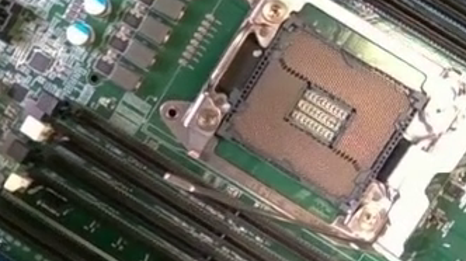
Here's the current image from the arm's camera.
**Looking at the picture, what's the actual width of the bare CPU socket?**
The bare CPU socket has a width of 0.058m.

